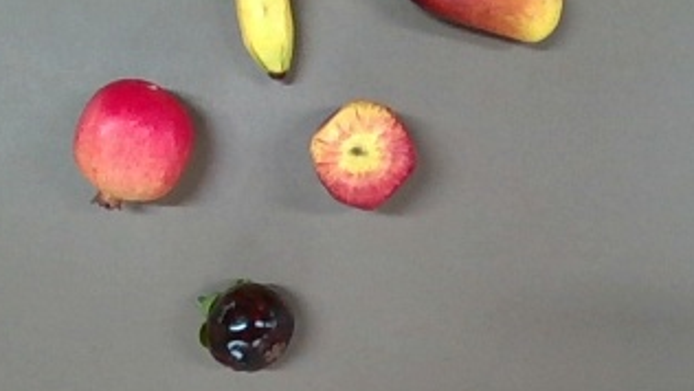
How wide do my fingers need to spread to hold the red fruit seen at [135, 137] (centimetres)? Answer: 6.8 cm.
